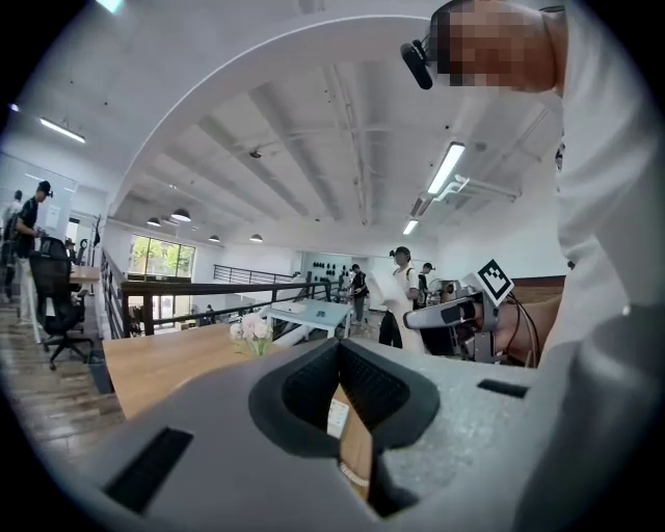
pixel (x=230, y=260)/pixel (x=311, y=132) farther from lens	pixel (x=230, y=260)
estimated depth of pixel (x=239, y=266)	6.1 meters
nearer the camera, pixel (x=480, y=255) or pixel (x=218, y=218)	pixel (x=480, y=255)
